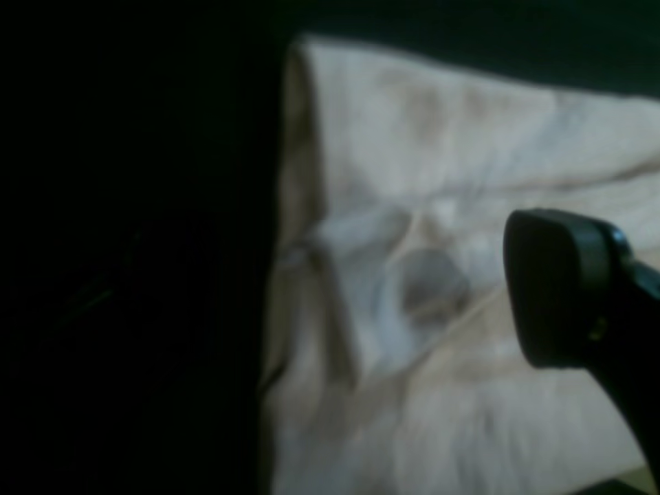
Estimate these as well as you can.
Quick check: how far is the spot at (243,31) from the spot at (199,170) (centimetres)? Roughly is fine. Digits only. 5
Depth reading at the spot at (171,89) (centimetres)? Roughly is fine. Digits only. 12
Estimate the camera's range to the spot at (243,31). Answer in centimetres. Roughly is fine. Digits only. 12
How far off is the spot at (268,65) from whoever took this picture (centimetres)? Roughly is fine. Digits only. 12
